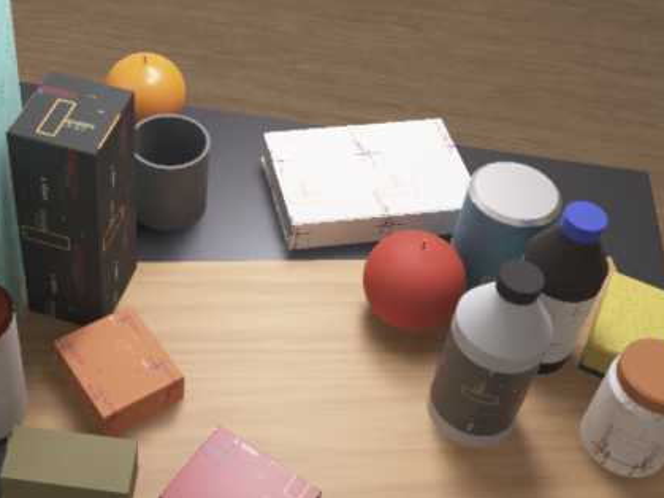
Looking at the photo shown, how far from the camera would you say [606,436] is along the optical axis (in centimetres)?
78.8

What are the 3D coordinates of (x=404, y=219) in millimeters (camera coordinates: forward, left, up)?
(930, -65, 27)

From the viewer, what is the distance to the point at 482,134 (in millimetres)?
2422

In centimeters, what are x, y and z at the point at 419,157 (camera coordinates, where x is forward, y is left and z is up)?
(97.7, -8.2, 8.6)

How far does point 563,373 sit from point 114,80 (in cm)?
48.2

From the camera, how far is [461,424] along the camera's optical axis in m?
0.79

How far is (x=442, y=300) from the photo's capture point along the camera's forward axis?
2.723 feet

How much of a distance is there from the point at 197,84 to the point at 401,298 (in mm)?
1696

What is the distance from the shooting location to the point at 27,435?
2.332 ft

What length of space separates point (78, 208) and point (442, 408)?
0.31 metres

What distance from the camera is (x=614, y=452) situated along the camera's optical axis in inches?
31.10

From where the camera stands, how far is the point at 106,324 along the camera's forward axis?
799 mm

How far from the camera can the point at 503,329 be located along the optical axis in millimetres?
722

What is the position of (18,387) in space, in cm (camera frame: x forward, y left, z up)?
(72.9, 22.9, -10.2)

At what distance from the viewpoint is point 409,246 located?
83.6 cm

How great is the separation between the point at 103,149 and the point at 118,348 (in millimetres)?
170
